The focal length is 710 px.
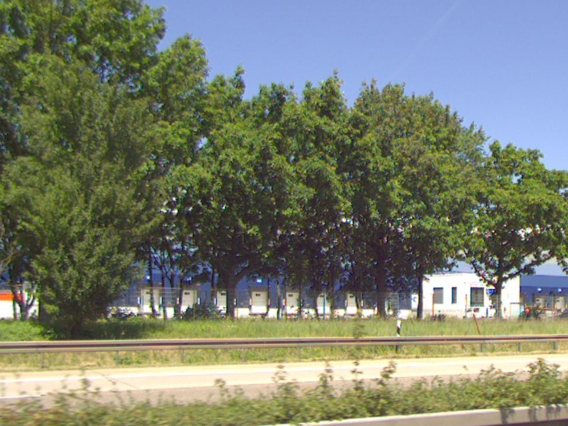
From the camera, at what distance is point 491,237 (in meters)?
45.7

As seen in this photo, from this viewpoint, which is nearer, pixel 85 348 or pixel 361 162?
pixel 85 348

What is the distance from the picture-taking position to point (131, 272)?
25.5 meters

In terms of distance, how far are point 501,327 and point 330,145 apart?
12.8 meters

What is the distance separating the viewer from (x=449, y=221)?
41.5 metres

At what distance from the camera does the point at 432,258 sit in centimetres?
4641

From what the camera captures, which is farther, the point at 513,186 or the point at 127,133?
the point at 513,186

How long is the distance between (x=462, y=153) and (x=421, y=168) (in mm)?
9199

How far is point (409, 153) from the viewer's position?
40.1m

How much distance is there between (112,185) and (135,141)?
2063 mm

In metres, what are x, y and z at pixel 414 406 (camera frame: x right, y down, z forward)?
(0.81, 1.15, 4.23)

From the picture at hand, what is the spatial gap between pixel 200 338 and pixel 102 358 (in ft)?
10.4

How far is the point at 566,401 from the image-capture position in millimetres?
4590

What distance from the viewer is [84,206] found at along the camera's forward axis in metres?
24.8

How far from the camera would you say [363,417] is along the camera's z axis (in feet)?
13.0

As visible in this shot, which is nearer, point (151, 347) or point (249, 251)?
point (151, 347)

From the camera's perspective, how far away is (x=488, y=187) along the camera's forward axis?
44.6 meters

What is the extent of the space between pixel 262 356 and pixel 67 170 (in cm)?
926

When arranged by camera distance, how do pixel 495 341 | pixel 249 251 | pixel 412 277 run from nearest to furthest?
pixel 495 341
pixel 249 251
pixel 412 277

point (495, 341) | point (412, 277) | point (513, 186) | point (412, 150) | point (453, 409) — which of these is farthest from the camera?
point (412, 277)

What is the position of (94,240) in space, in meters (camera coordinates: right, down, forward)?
(-6.23, 0.94, 24.49)

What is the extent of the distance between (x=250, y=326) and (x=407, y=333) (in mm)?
6322

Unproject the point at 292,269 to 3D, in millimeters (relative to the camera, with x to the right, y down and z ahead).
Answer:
(589, 3590, 46772)
